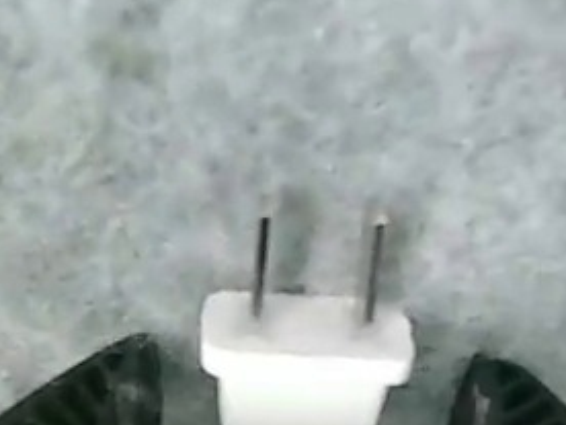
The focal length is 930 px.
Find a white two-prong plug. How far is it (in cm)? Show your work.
Location: (306, 366)
Opposite edges: (219, 410), (411, 366)
Size in pixels = sqrt((411 - 219)**2 + (410 - 366)**2) = 197 px
True size ~ 2.5 cm
Depth = focal length * true size / size in pixels = 930 * 2.5 / 197 = 11.8 cm
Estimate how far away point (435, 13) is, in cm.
10.5
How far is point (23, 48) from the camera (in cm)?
10.6
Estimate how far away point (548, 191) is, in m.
0.115
